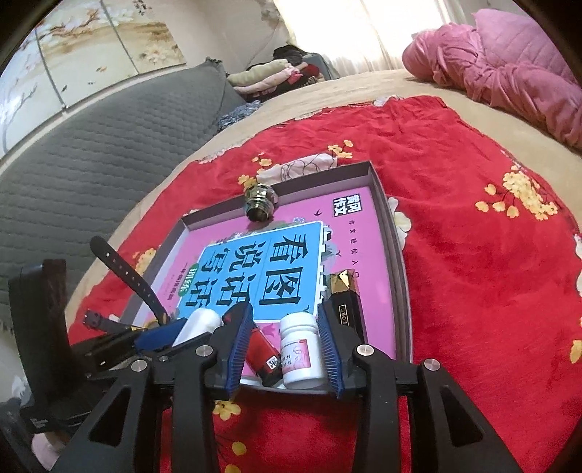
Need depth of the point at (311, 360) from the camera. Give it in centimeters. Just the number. 11.8
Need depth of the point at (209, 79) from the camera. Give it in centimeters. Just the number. 125.5
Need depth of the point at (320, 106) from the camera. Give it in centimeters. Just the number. 70.1
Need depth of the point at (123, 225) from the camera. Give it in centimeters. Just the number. 65.3
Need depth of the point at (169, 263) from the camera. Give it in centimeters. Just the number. 31.0
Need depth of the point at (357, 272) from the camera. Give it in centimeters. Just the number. 17.7
